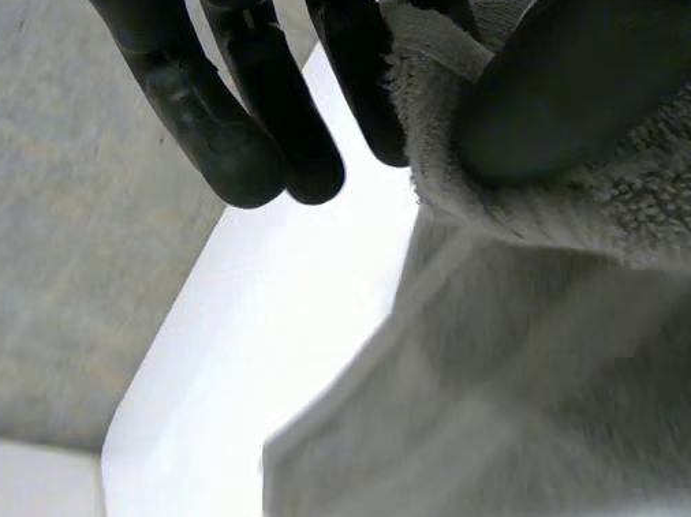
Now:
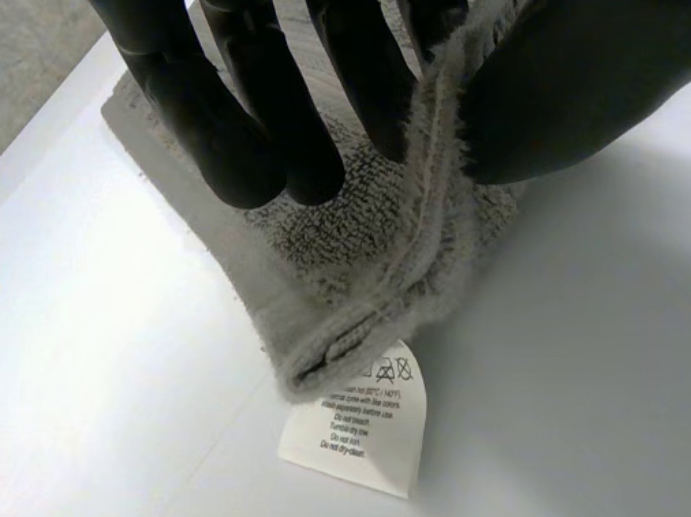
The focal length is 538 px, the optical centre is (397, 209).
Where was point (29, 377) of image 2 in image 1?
out of view
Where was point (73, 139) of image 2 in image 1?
[216, 362]
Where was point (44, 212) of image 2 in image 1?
[208, 447]
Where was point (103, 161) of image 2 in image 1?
[252, 404]
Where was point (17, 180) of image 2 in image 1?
[171, 392]
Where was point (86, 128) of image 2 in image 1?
[226, 352]
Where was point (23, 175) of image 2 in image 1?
[177, 389]
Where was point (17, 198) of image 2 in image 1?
[176, 417]
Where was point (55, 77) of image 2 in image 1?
[181, 273]
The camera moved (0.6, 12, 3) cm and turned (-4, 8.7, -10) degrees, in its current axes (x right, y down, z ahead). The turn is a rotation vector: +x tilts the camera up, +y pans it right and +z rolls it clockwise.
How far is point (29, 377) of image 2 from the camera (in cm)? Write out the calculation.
In image 1: out of view, so can't triangulate
Depth ≈ 24.9 cm
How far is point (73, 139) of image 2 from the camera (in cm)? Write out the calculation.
In image 1: (216, 362)
Lens distortion: small
With the camera's turn undone = (216, 362) rotated by (4, -8.7, 10) degrees = (101, 289)
Shift in y = 289 − 139 = 150 px
Pixels from centre = 289 − 209 = 80 px
Depth = (focal length × move down − pixels from centre × move ahead) / shift = (538 × 12 − 80 × 3) / 150 = (6456 − 240) / 150 = 6216 / 150 = 41.4 cm
